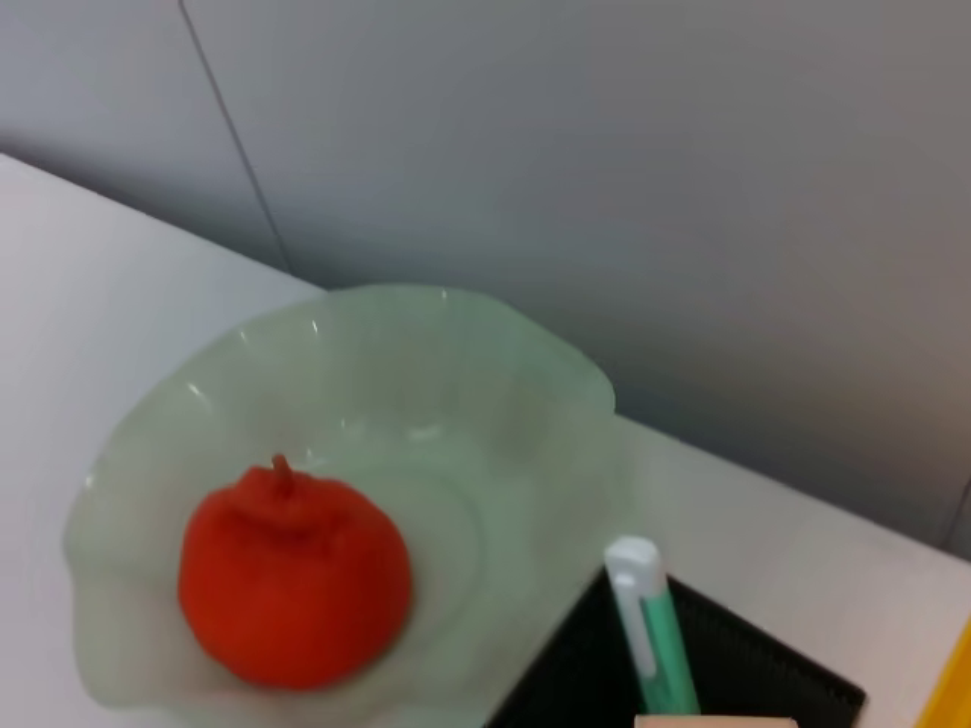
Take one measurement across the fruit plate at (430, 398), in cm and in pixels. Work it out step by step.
Real size ≈ 21.5 cm
Edge pixels: (73, 506), (631, 506)
Size in pixels = 631 - 73 = 558 px
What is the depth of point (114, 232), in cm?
57.2
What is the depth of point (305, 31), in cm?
41.8
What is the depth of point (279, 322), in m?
0.42
